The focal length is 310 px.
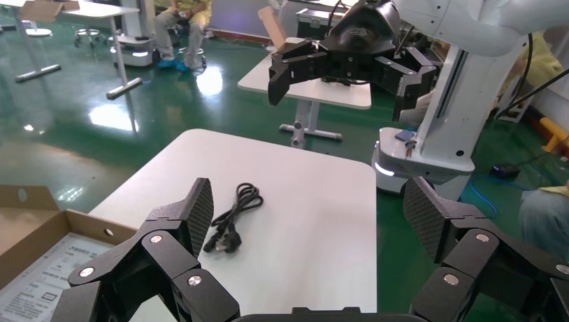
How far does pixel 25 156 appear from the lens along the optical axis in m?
2.018

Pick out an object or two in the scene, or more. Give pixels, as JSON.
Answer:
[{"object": "bundled black power cable", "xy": [231, 219]}]

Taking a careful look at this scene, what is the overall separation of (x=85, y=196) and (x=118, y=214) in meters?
1.354

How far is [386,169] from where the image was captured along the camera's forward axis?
1946 mm

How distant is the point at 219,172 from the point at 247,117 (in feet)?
6.628

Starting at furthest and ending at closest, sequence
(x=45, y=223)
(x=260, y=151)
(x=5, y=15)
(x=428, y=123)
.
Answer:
(x=5, y=15)
(x=428, y=123)
(x=260, y=151)
(x=45, y=223)

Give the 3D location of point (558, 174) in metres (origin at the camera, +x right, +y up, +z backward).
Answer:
(2.308, -0.111, -2.515)

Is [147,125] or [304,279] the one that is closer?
[304,279]

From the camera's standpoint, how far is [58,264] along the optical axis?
0.507 m

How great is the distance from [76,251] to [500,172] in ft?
9.037

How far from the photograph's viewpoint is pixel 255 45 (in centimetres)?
524.8

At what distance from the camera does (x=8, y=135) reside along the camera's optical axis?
2.220 meters

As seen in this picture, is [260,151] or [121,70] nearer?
[260,151]

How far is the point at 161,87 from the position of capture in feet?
10.599

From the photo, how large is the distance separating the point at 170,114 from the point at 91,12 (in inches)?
41.37

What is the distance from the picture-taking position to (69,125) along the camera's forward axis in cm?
240.2

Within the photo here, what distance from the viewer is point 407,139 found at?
204.9cm

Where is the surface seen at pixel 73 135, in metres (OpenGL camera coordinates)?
(-1.585, 0.195, -2.286)
